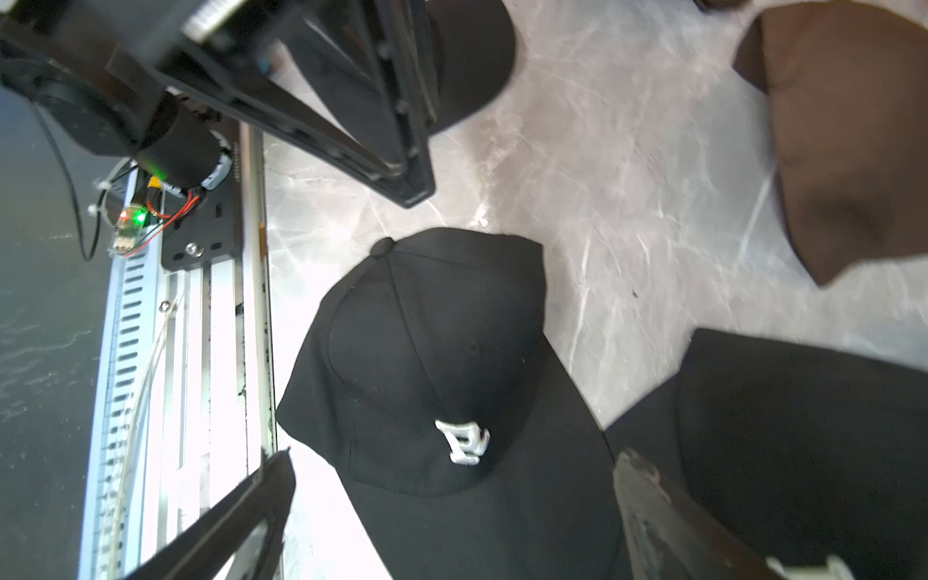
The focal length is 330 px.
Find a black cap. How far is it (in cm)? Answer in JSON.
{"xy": [433, 397], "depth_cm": 16.5}
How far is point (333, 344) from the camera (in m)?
0.180
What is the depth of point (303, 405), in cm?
22.6
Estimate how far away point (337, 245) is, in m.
0.295
